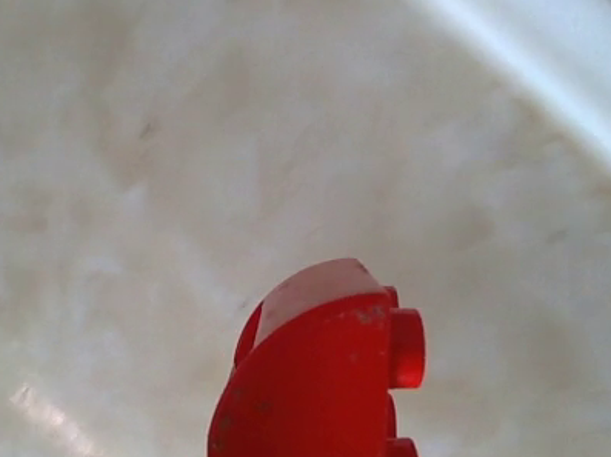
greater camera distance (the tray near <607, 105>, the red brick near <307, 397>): the tray
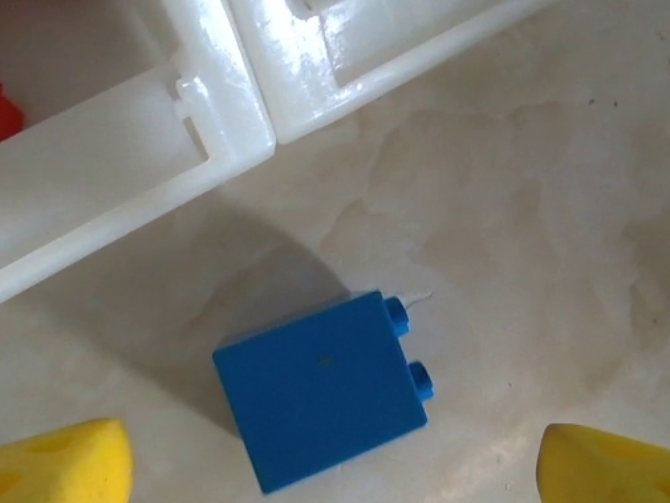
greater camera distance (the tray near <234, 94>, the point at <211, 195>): the point at <211, 195>
